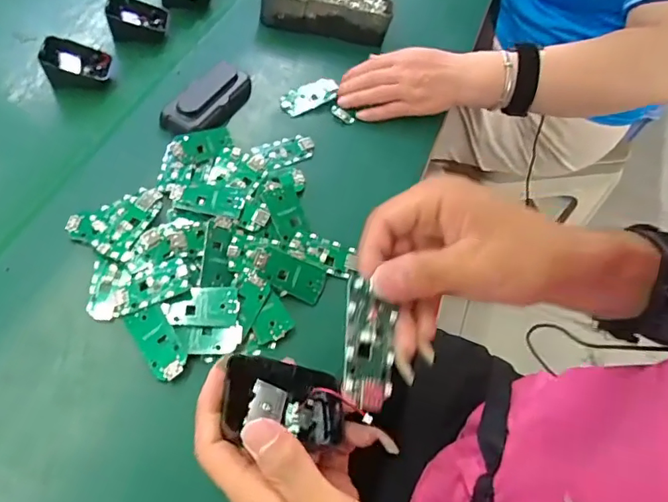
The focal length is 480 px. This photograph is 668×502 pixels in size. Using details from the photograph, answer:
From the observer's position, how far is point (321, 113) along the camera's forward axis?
1.701ft

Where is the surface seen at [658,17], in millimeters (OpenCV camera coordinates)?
(325, -238, 501)

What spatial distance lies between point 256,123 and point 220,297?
215 mm

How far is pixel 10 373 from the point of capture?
33.8cm

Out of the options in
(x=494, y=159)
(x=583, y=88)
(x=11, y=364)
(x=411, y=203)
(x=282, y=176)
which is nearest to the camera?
(x=411, y=203)

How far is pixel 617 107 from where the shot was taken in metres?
0.535

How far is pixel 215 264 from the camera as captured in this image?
0.396m

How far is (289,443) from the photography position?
0.240 m

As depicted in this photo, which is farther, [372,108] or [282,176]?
[372,108]

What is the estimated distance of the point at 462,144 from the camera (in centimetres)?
82.6

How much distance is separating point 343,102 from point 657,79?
31.4cm

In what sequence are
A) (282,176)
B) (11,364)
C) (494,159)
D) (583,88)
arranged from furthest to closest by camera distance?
1. (494,159)
2. (583,88)
3. (282,176)
4. (11,364)

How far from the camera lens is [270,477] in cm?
23.7

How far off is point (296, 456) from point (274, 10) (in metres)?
0.503

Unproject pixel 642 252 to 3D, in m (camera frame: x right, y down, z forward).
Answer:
(0.186, -0.001, 0.316)

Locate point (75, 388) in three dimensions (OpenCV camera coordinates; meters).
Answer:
(-0.192, 0.101, 0.345)

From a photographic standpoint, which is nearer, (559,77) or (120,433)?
(120,433)

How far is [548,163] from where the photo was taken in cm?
83.7

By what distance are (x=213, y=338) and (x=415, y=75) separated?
0.345 meters

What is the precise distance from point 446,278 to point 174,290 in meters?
0.215

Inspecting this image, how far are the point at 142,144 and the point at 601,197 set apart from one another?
88.6cm

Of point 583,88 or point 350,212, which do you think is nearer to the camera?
point 583,88

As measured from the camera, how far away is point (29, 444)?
1.083 feet
